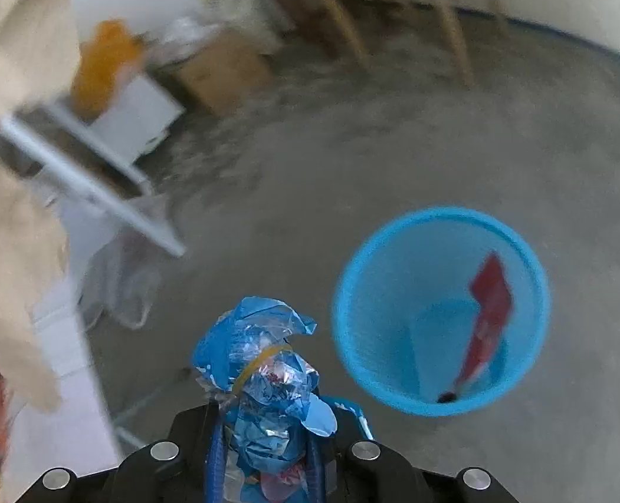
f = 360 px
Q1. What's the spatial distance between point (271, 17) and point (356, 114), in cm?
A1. ~92.4 cm.

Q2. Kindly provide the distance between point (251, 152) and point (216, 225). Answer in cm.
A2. ~27.0 cm.

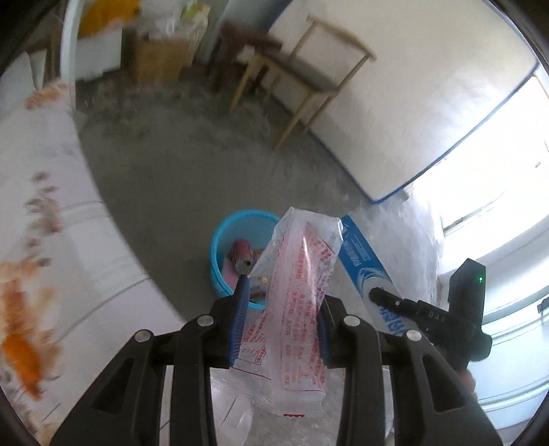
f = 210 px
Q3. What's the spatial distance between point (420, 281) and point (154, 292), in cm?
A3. ~167.1 cm.

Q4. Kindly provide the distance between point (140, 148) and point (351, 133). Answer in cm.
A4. ~115.0 cm.

